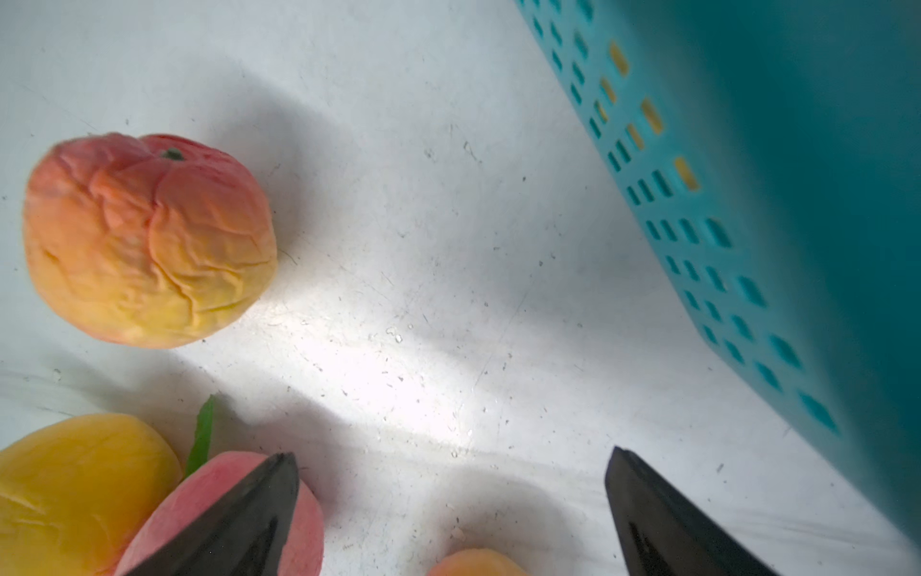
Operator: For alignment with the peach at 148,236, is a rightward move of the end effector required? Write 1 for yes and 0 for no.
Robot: 0
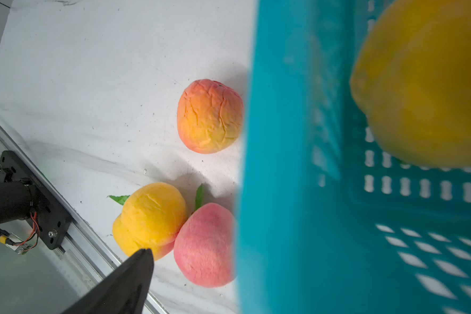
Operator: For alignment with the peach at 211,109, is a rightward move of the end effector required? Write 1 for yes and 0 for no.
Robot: 0
